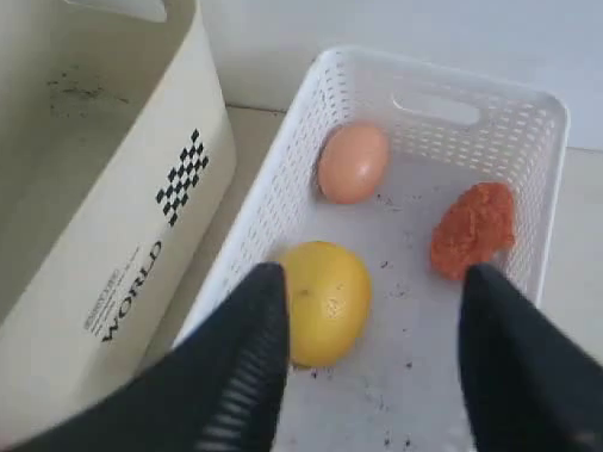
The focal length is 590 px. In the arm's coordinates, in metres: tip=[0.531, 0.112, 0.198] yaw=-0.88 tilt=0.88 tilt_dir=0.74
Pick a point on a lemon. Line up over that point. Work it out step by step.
Lemon: pixel (328, 278)
Spot straight below the gripper: (390, 418)
Offset right in the image ≈ -0.031 m
Offset up in the image ≈ 0.060 m
Image right, in the arm's axes = (cos(yaw), sin(yaw)) = (cos(-0.88), sin(-0.88)) = (0.637, -0.771)
Image up, in the arm's axes = (-sin(yaw), cos(yaw)) = (0.771, 0.637)
Move = offset right × image right + offset up × image up = -0.031 × (0.637, -0.771) + 0.060 × (0.771, 0.637) = (0.027, 0.062) m
New position = tip + move = (0.531, 0.112) + (0.027, 0.062) = (0.558, 0.174) m
Length of the move = √(0.027² + 0.062²) = 0.068 m
Already lined up (within 0.02 m)? 0.068 ≥ 0.02, so no
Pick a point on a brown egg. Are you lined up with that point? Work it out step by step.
Brown egg: pixel (354, 160)
Spot straight below the gripper: (390, 418)
Offset right in the image ≈ -0.021 m
Offset up in the image ≈ 0.142 m
Image right, in the arm's axes = (cos(yaw), sin(yaw)) = (cos(-0.88), sin(-0.88)) = (0.637, -0.771)
Image up, in the arm's axes = (-sin(yaw), cos(yaw)) = (0.771, 0.637)
Move = offset right × image right + offset up × image up = -0.021 × (0.637, -0.771) + 0.142 × (0.771, 0.637) = (0.096, 0.107) m
New position = tip + move = (0.531, 0.112) + (0.096, 0.107) = (0.627, 0.219) m
Length of the move = √(0.096² + 0.107²) = 0.144 m
Lined up (within 0.02 m)? 0.144 ≥ 0.02, so no
